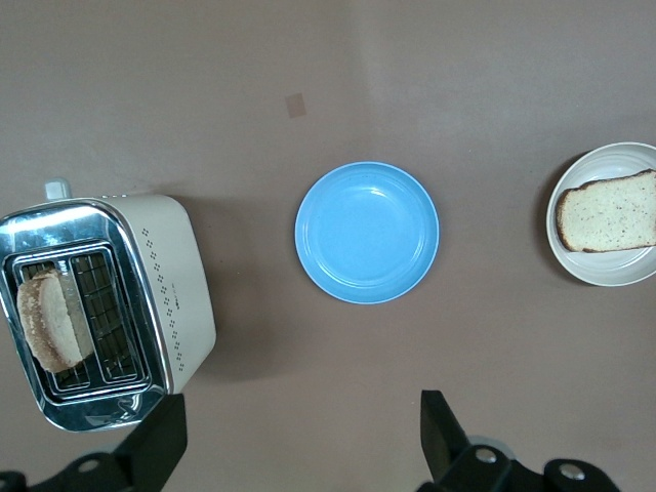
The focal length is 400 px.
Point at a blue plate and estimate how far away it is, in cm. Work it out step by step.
Location: (367, 224)
Edge pixels: (295, 233), (438, 233)
Apparent span = 438 − 295 = 143 px
True span ≈ 19.9 cm
Depth = focal length × true span ÷ apparent span = 400 × 19.9 ÷ 143 = 55.7 cm
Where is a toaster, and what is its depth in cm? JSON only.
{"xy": [124, 251], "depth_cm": 39.8}
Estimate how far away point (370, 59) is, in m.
0.535
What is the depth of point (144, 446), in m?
0.116
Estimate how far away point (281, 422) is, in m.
0.628
